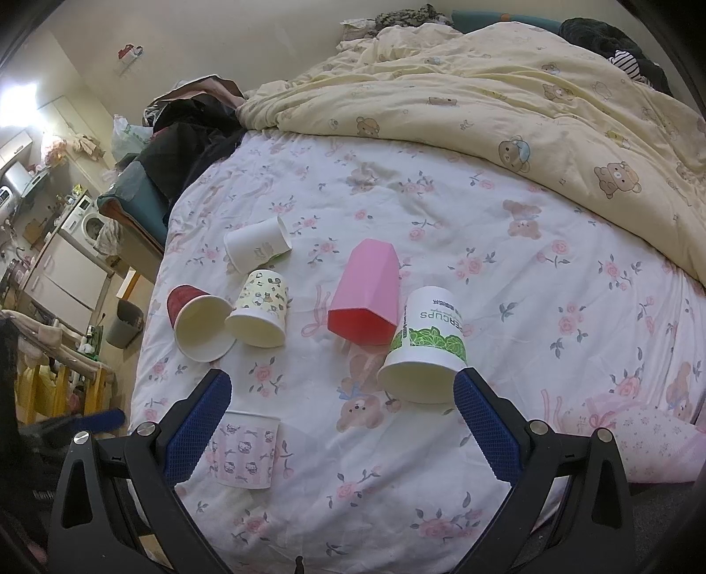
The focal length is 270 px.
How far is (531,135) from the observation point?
25.6 centimetres

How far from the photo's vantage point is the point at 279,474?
0.217 metres

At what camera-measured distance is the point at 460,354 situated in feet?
0.591

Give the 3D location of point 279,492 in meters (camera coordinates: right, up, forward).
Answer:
(-0.060, -0.190, 0.204)

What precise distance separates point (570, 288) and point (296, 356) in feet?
0.997

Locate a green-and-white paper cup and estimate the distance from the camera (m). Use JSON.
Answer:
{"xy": [426, 349], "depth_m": 0.178}

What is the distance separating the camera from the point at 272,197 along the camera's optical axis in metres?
0.493

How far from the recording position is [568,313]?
192 mm

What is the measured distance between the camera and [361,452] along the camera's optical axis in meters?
0.207

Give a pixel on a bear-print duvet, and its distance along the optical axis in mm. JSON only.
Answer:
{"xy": [507, 103], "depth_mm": 334}

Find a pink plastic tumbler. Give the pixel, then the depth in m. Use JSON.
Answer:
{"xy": [366, 294], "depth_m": 0.234}

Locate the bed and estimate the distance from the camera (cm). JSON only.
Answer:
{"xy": [440, 229], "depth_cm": 31.3}

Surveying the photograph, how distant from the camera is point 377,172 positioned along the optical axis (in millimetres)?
417

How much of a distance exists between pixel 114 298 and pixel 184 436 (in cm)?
256.3

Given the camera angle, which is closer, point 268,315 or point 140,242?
point 268,315

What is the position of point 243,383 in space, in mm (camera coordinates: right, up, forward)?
(-118, -106, 297)

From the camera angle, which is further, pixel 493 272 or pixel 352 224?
pixel 352 224

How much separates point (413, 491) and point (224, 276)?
0.393m

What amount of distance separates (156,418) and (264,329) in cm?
22.0

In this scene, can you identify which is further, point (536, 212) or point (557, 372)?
point (536, 212)

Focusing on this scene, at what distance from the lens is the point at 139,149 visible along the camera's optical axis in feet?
2.674

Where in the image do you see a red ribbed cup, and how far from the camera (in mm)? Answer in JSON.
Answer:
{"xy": [198, 323], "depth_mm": 304}

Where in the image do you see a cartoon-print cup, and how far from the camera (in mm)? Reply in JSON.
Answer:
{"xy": [260, 312], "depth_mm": 270}
